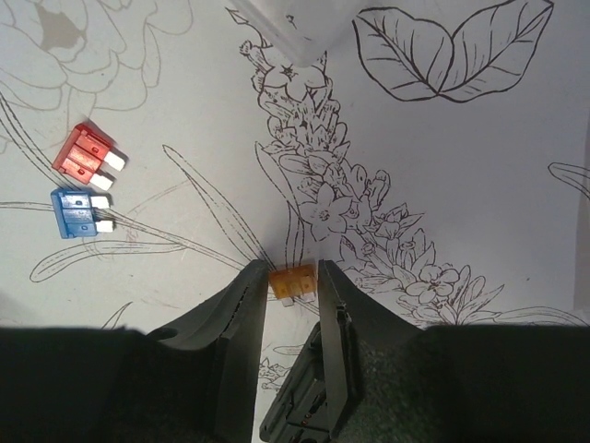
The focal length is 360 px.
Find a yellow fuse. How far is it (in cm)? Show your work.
Position in the image: (296, 281)
Edges: (290, 269), (296, 297)
Size in pixels = sqrt((296 - 290)^2 + (297 - 269)^2) = 29 px
Physical size ≈ 1.2 cm
Depth = focal length * physical size / size in pixels = 360 * 1.2 / 29 = 14.9 cm
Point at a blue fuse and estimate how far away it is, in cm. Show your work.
Position in the image: (75, 207)
Edges: (79, 191), (85, 236)
Size in pixels = sqrt((85 - 79)^2 + (236 - 191)^2) = 45 px
Physical size ≈ 1.8 cm
Depth = focal length * physical size / size in pixels = 360 * 1.8 / 45 = 14.4 cm
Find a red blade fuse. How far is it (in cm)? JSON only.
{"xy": [85, 151], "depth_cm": 12.4}
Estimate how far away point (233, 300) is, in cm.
9.6
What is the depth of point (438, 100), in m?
0.127
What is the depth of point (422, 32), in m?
0.117
